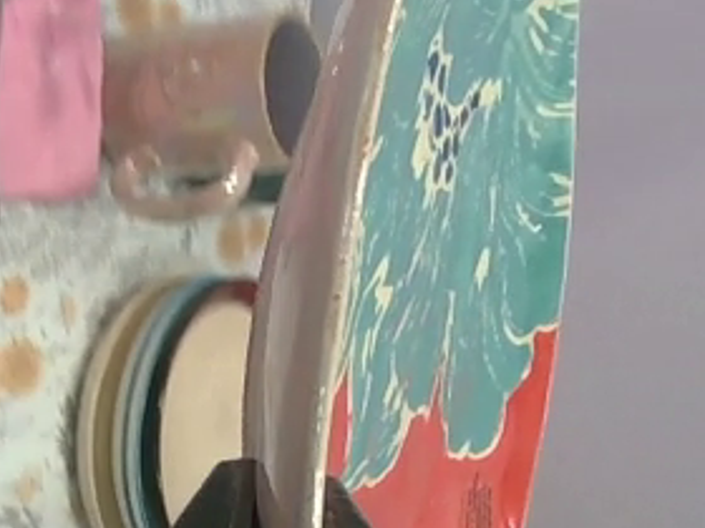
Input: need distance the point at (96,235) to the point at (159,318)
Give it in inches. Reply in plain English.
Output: A straight line from the point at (96,235) to the point at (159,318) would be 2.4 in long.
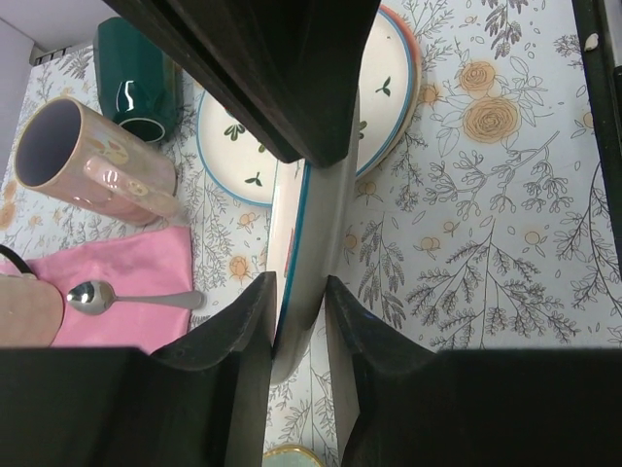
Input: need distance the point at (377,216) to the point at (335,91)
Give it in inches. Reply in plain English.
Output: A straight line from the point at (377,216) to the point at (335,91) would be 8.8 in long.
